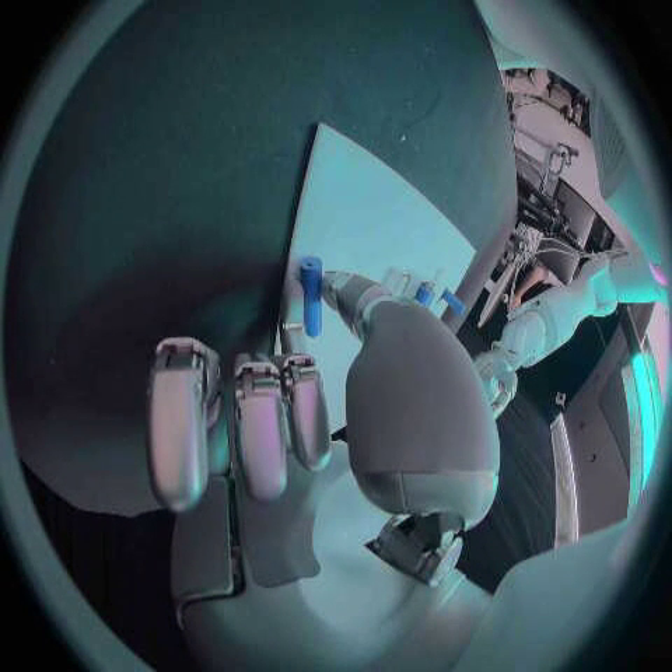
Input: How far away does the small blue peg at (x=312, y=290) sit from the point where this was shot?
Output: The small blue peg at (x=312, y=290) sits about 4.8 in away.
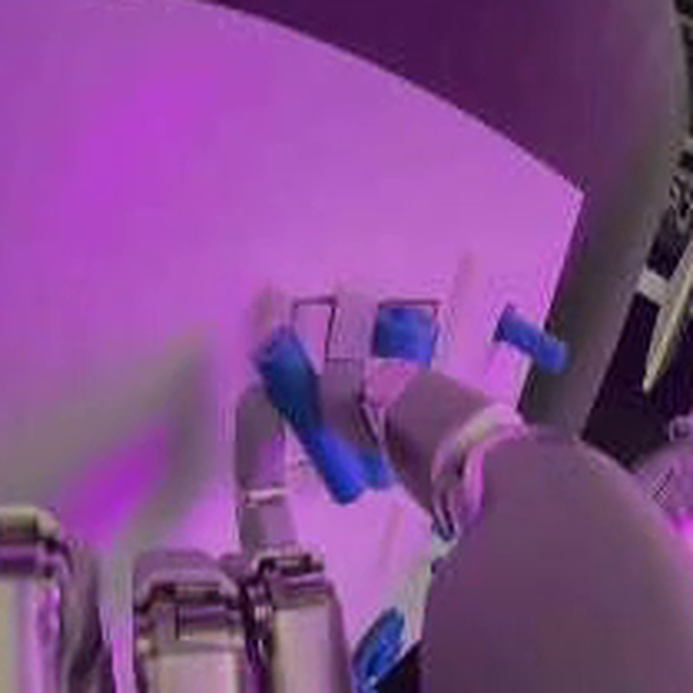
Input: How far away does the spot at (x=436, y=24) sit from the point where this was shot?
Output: The spot at (x=436, y=24) sits about 6.5 in away.
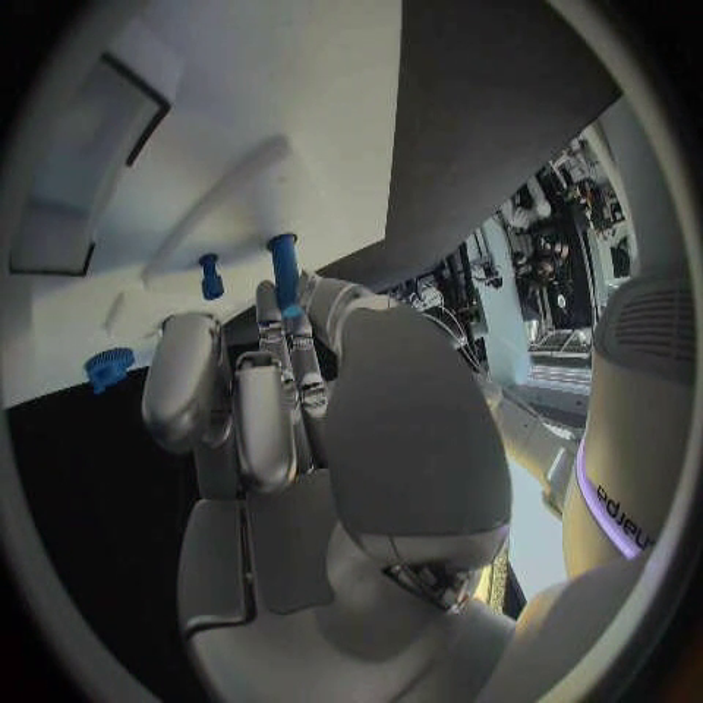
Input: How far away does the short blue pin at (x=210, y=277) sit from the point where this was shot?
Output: The short blue pin at (x=210, y=277) sits about 3.8 in away.
